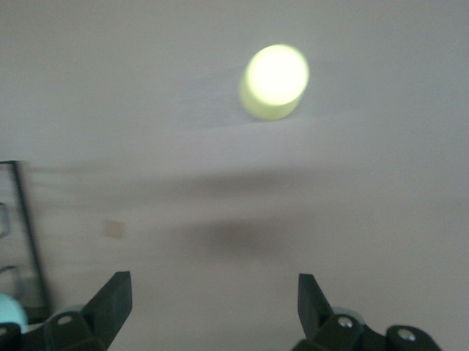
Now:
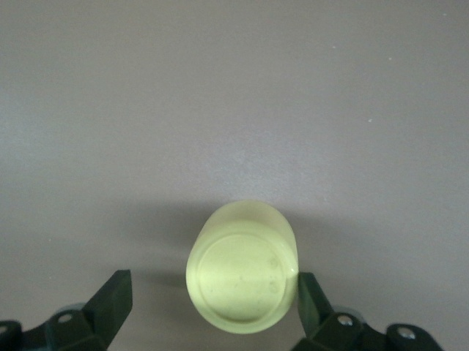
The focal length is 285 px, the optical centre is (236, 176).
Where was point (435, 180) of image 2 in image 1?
[378, 11]
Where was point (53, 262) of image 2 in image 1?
[152, 132]
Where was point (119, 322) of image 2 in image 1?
on the gripper
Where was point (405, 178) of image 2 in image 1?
[359, 15]
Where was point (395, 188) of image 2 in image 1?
[353, 23]
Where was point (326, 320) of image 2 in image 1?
on the gripper
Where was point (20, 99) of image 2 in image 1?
[91, 32]
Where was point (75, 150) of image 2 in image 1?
[141, 57]
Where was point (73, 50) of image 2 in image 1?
out of view
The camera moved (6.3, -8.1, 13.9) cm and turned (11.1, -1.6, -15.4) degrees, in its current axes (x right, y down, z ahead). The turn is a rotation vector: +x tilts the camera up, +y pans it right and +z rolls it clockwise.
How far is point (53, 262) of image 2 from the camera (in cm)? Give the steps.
Same point in image 1: (152, 132)
Lens distortion: small
Without the rotation = (152, 132) rotated by (-11.1, 1.6, 15.4) degrees = (169, 168)
Parallax in x = 169 − 53 = 116 px
Pixels from centre = 169 − 236 = -67 px
Depth = (focal length × move right − pixels from centre × move ahead) / parallax = (285 × 6.3 − (-67) × 13.9) / 116 = (1795.5 − (-931.3)) / 116 = 2726.8 / 116 = 23.5 cm
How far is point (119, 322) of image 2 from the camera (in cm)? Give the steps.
Same point in image 1: it moves with the camera, so can't triangulate
Depth ≈ 13.4 cm
